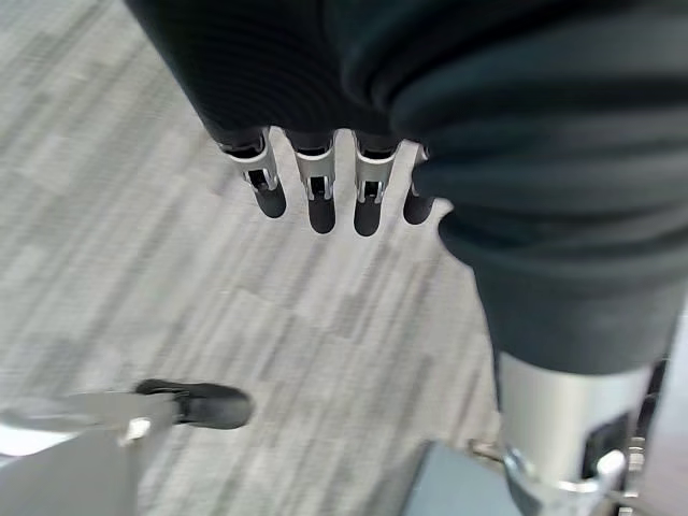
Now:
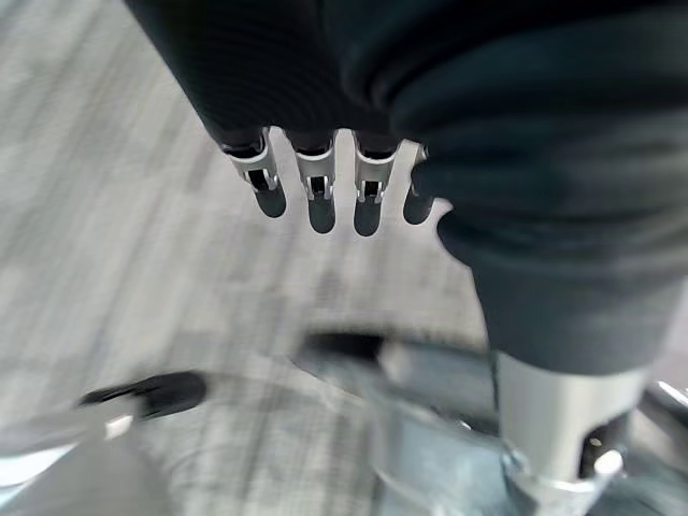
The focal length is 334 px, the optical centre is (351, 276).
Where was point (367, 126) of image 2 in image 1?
on the gripper
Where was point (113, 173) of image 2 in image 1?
[143, 169]
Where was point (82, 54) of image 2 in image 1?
[139, 57]
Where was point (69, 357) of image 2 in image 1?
[63, 340]
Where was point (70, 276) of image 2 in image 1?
[82, 263]
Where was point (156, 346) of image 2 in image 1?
[144, 346]
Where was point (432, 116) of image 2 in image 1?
on the gripper
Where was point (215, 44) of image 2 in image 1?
on the gripper
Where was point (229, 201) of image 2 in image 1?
[249, 207]
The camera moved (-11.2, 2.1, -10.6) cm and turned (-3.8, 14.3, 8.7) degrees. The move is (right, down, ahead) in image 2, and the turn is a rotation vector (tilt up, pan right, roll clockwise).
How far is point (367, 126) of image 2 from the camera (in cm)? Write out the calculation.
In image 1: it moves with the camera, so can't triangulate
Depth by eye ≈ 8.9 cm
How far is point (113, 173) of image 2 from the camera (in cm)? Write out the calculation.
In image 1: (143, 169)
Lens distortion: small
With the camera's turn undone = (143, 169) rotated by (3.8, -14.3, -8.7) degrees = (-26, 164)
Shift in x = -26 - 113 = -139 px
Pixels from centre = -26 - 351 = -377 px
Depth = (focal length × move right - pixels from centre × move ahead) / shift = (334 × (-11.2) - (-377) × (-10.6)) / (-139) = (-3740.8 - 3996.2) / (-139) = -7737 / (-139) = 55.7 cm
